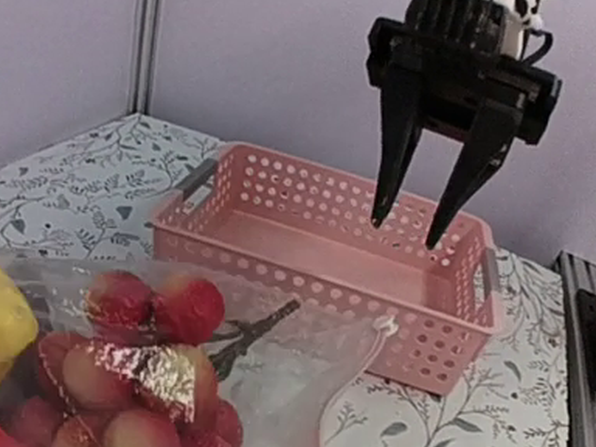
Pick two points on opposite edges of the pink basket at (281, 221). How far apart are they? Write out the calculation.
Physical span ≈ 28.9 cm
Edges: (166, 202), (501, 323)
Span in pixels = √((501 - 166)² + (323 - 202)²) = 356 px
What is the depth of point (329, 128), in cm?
76.6
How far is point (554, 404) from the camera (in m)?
0.439
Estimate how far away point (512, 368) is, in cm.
47.2
